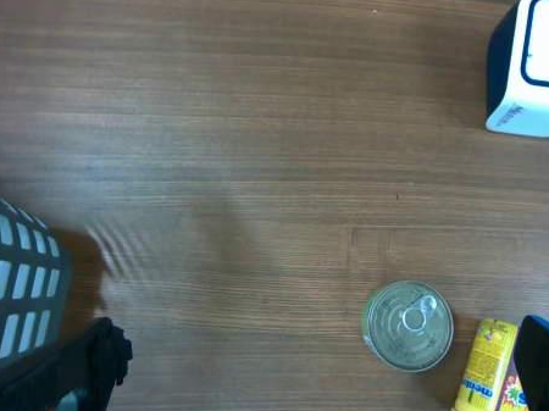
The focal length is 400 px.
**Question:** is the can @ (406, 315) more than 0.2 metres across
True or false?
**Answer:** false

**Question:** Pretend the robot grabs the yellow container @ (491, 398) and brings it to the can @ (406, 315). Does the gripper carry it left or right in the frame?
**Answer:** left

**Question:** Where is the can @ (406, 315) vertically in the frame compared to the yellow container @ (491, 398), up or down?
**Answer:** up

